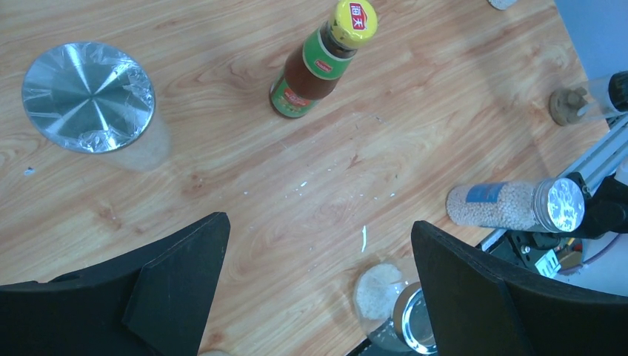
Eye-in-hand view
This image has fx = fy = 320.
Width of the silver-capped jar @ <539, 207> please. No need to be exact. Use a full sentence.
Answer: To grasp the silver-capped jar @ <539, 207>, the gripper must open about 6 centimetres.
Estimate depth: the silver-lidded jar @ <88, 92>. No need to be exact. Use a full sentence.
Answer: The depth of the silver-lidded jar @ <88, 92> is 19 centimetres.
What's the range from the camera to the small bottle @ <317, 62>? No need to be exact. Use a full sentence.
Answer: The small bottle @ <317, 62> sits 26 centimetres from the camera.
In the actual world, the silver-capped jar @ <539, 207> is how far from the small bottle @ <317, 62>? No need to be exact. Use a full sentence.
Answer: The distance of the silver-capped jar @ <539, 207> from the small bottle @ <317, 62> is about 27 centimetres.
